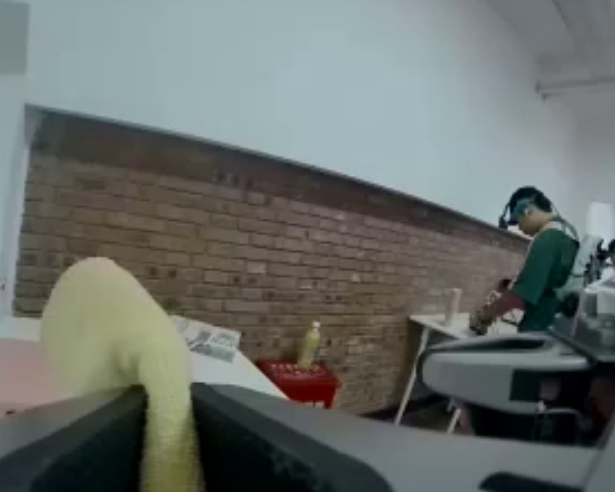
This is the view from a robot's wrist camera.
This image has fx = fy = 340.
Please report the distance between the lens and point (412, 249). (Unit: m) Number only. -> 2.16
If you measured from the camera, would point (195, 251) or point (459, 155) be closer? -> point (195, 251)
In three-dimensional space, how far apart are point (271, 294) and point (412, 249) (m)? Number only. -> 1.02
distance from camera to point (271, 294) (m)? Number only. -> 1.54
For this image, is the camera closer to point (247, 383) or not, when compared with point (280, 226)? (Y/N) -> Y
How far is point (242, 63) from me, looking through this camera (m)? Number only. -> 1.12
